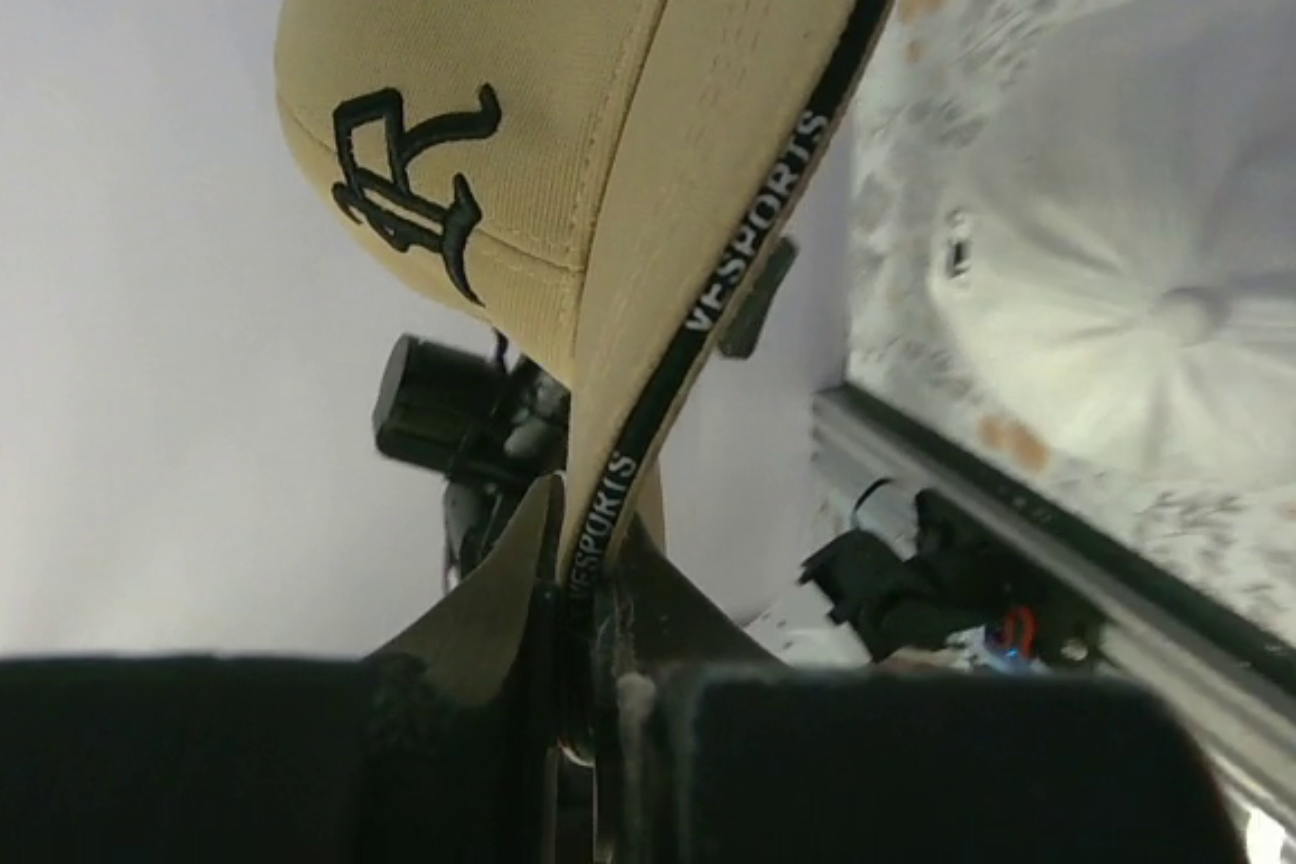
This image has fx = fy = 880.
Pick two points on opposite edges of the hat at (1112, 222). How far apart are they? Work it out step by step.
Actual size ≈ 15.8 cm
Endpoints: (1112, 10), (1112, 466)
Size in pixels = 466 - 10 = 456 px
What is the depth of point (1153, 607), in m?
0.551
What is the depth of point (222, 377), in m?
0.806
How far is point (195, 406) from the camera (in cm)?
80.9
